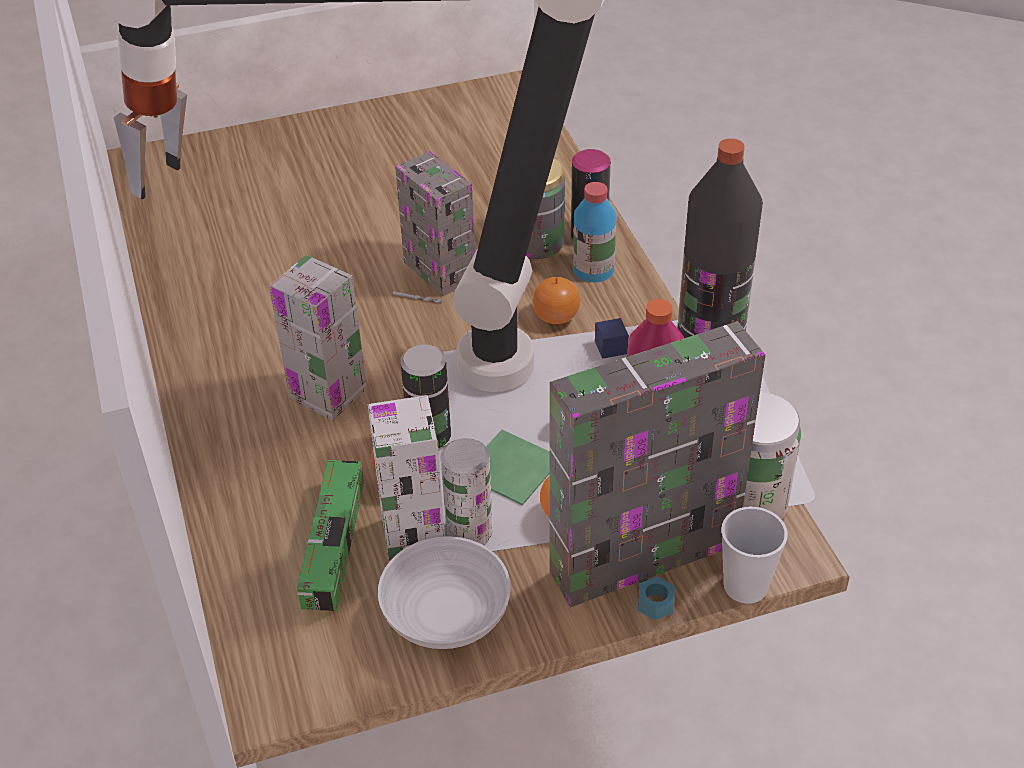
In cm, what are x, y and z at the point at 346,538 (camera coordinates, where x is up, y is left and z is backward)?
(-17.3, 18.6, -156.9)

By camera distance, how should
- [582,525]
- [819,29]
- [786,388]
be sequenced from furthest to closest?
[819,29] > [786,388] > [582,525]

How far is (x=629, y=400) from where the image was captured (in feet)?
4.395

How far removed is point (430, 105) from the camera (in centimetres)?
224.4

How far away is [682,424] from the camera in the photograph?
139.9cm

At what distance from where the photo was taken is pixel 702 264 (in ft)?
5.543

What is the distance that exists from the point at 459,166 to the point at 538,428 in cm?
56.5

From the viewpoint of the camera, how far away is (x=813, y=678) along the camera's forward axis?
7.487 ft

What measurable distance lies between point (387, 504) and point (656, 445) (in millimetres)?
306

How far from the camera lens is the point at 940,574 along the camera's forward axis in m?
2.429

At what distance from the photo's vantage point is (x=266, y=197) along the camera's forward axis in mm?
2076

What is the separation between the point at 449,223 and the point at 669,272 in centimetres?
126.3

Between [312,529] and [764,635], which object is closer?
[312,529]

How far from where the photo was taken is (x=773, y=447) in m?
1.506

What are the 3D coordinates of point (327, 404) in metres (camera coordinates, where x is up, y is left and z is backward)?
(-0.025, 0.228, -1.725)

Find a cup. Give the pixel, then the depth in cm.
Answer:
[753,539], 153.3 cm

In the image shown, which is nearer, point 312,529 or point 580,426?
point 580,426

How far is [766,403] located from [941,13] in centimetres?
261.1

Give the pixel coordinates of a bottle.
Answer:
(594, 235)
